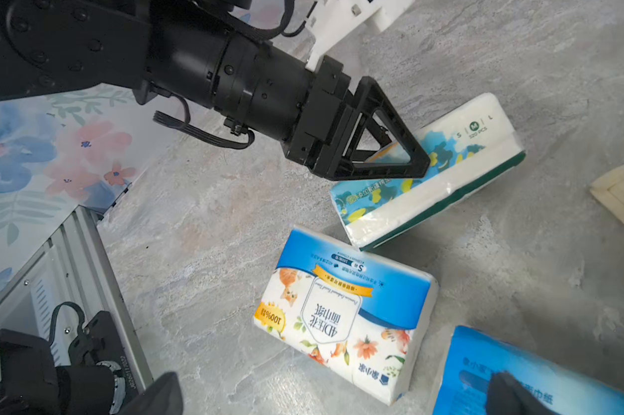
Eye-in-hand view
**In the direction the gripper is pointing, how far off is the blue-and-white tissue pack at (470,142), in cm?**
18.2 cm along the approach axis.

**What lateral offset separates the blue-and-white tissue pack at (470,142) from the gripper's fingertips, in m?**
0.095 m right, roughly.

